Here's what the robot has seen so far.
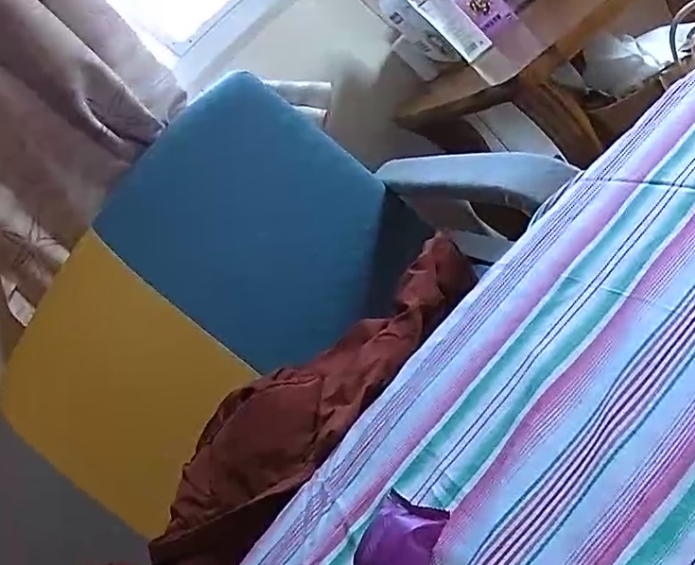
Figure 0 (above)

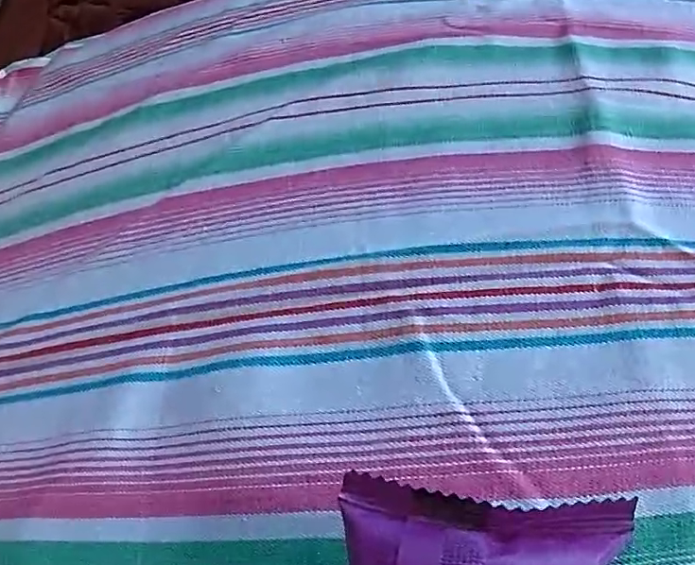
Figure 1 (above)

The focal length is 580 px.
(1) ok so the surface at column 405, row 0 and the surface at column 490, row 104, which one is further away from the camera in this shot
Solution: The surface at column 405, row 0
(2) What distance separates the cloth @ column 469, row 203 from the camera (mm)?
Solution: 168 mm
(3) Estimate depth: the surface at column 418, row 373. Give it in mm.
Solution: 140 mm
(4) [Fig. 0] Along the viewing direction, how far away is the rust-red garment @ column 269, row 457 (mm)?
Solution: 561 mm
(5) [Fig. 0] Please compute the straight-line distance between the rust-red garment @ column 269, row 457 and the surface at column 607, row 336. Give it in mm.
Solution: 370 mm
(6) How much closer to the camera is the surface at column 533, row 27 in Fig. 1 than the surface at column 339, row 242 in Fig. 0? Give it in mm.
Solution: 743 mm
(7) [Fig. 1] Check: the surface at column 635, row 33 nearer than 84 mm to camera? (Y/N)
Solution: N
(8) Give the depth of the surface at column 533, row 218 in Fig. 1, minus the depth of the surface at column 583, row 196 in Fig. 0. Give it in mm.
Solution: -277 mm
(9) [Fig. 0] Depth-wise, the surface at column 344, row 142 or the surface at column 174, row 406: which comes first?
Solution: The surface at column 174, row 406
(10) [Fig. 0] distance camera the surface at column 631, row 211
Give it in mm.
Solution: 374 mm
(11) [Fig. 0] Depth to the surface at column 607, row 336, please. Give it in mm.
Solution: 307 mm
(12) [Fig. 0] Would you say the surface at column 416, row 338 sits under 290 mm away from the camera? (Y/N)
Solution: N
